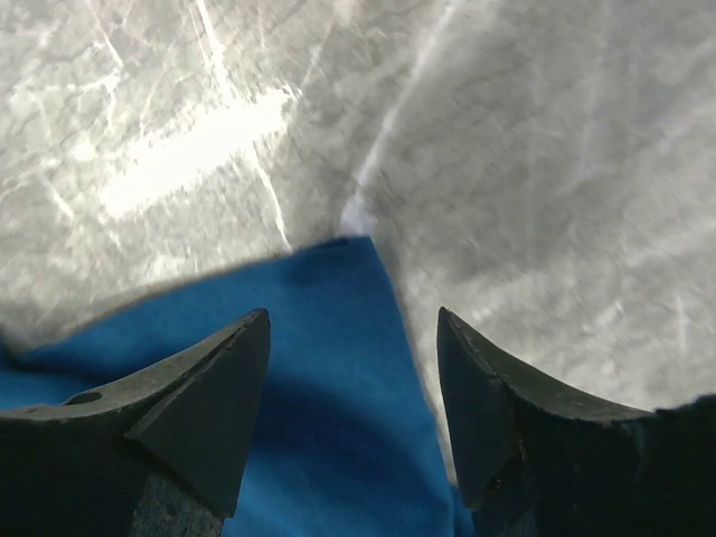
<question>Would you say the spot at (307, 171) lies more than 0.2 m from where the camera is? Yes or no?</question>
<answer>no</answer>
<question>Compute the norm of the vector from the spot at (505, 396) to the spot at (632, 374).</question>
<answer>Roughly 0.136 m in a straight line.</answer>
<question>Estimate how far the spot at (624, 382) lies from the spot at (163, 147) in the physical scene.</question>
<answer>Close to 0.201 m.</answer>
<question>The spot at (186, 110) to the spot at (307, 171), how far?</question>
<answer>roughly 0.043 m</answer>
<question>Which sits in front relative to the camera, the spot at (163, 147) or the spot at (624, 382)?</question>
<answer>The spot at (163, 147) is nearer the lens.</answer>
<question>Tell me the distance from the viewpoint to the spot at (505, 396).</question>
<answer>That's 0.078 m.</answer>
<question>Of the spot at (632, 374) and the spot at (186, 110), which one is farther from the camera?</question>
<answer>I'd go with the spot at (632, 374).</answer>
